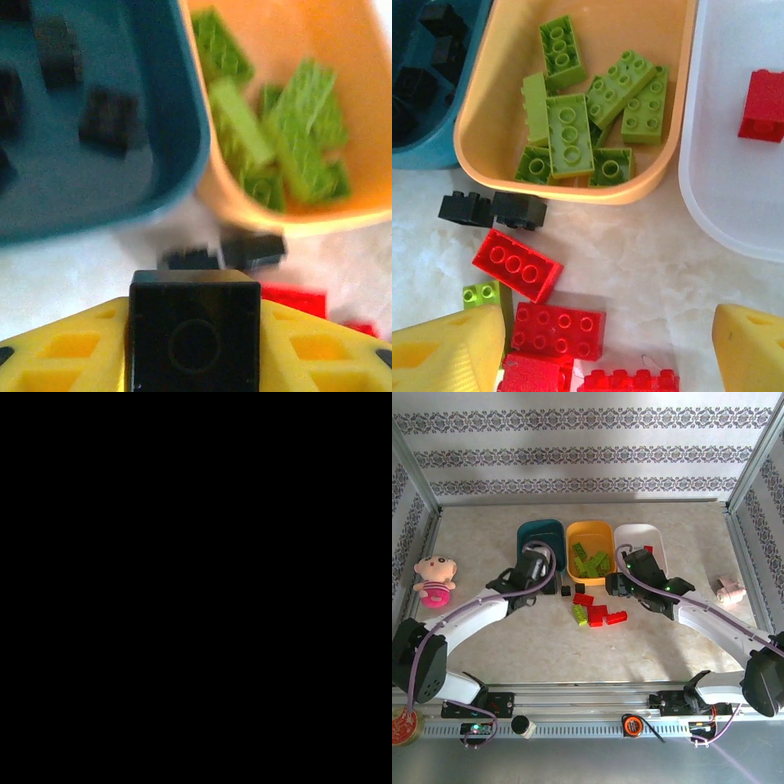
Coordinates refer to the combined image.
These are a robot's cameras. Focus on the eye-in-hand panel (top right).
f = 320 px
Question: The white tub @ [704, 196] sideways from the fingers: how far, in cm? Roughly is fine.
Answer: 7cm right.

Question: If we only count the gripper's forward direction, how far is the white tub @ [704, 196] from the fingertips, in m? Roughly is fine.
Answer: 0.15m.

